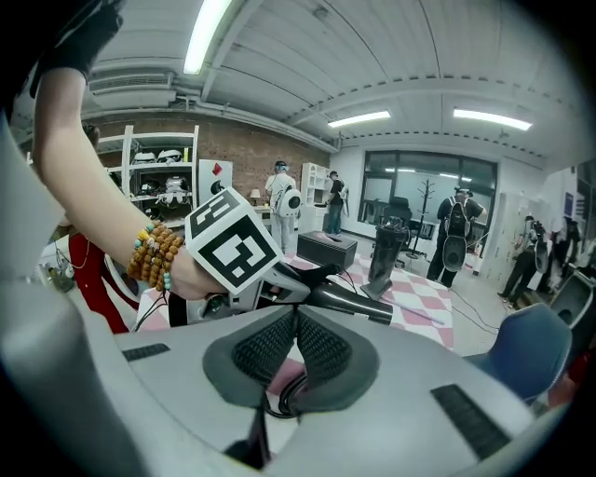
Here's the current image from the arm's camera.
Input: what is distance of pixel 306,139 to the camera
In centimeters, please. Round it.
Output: 322 cm
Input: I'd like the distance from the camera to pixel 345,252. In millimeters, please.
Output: 434 mm
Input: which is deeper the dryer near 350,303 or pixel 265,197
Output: Pixel 265,197
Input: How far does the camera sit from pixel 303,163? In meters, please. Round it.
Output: 3.77 m
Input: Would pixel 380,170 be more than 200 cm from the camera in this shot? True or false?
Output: True
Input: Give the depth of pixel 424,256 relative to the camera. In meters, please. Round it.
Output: 2.61 m
